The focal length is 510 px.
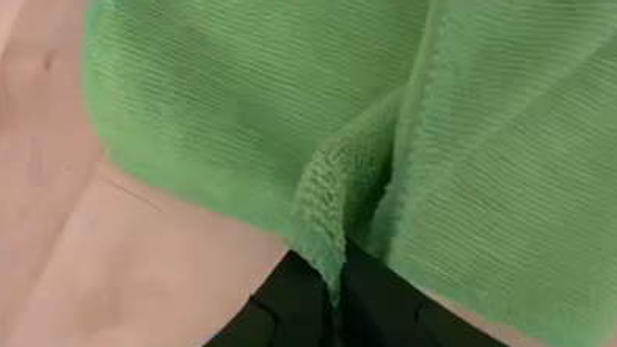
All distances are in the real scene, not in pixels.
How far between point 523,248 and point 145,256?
5.19 inches

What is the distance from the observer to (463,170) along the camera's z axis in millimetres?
159

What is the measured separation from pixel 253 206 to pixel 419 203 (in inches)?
2.15

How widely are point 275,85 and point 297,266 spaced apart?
9.5 cm

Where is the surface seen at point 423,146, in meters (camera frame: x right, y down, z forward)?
(0.034, -0.008, 0.153)

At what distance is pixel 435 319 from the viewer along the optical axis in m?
0.070

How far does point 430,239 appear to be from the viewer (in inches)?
6.32

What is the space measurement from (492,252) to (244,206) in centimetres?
8.2

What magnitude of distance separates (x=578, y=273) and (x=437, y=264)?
5.1 cm

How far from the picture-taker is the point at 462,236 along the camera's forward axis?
163 mm

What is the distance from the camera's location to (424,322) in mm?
68

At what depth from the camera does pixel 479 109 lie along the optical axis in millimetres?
157

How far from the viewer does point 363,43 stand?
170mm

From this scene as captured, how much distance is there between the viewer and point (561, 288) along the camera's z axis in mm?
174

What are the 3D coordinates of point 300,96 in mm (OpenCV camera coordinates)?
(-3, -26, 172)

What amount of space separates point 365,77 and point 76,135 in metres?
0.104

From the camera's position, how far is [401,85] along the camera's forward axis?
0.561 ft

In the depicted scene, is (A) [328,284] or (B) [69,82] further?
(B) [69,82]

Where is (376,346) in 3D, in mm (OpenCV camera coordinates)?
(9, 24, 71)

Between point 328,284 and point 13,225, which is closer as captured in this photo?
point 328,284

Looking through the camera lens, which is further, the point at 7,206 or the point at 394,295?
the point at 7,206
